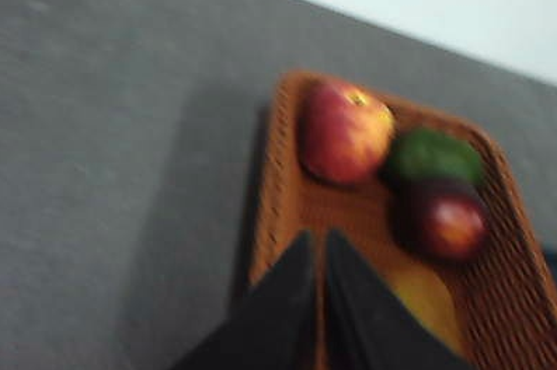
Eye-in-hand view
To bring the tool in line with the red-yellow apple, nudge it right.
Along the gripper's pointing direction, the red-yellow apple lies ahead of the fingertips by 30.8 centimetres.
From the current fingertip position, the yellowish fruit is reached by moving 5.6 centimetres right, 16.0 centimetres down and 19.1 centimetres forward.
The gap between the jaw tips and the green fruit @ (432, 156) is about 37.0 centimetres.
The horizontal offset in the image from the tool tip to the dark red fruit @ (448, 220) is 8.5 centimetres right.
The gripper's remaining advance to be level with the dark red fruit @ (448, 220) is 26.6 centimetres.
